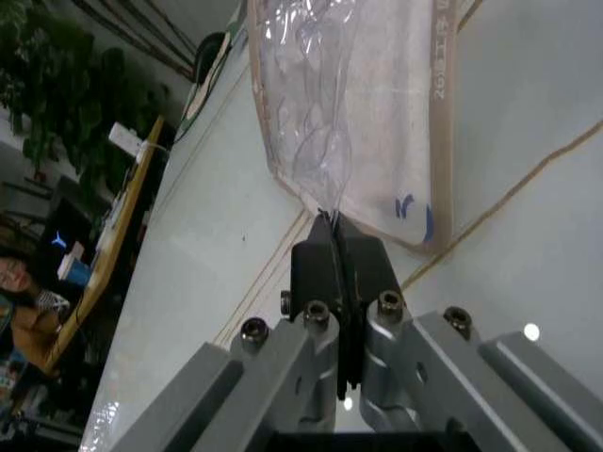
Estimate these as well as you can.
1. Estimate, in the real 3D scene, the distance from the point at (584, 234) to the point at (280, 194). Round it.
About 19 centimetres apart.
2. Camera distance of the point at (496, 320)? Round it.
About 10 centimetres from the camera.
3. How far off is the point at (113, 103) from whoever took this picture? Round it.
Maybe 220 centimetres.
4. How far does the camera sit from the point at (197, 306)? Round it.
Roughly 30 centimetres.
